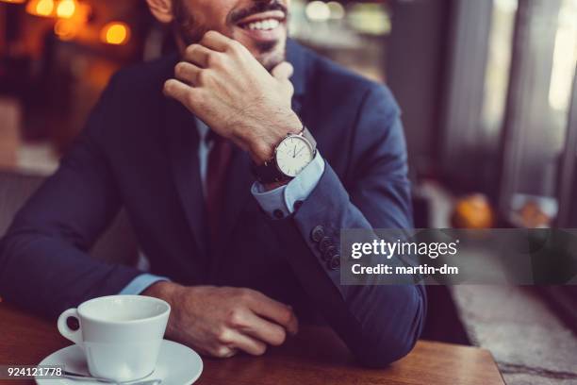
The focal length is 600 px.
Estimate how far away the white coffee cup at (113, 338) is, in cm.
66.0
